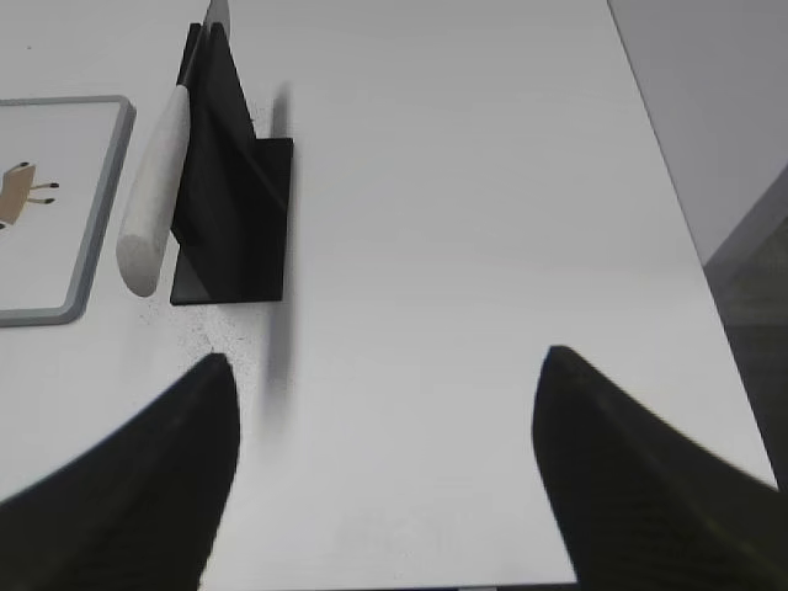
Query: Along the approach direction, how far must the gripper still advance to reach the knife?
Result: 187 millimetres
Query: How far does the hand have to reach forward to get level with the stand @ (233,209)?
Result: 307 millimetres
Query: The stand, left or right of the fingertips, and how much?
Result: 104 millimetres left
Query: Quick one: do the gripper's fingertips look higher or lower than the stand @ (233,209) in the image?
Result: lower
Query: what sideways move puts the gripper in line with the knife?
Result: 112 millimetres left
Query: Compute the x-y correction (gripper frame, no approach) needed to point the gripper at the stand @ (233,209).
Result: 104 millimetres left, then 62 millimetres down
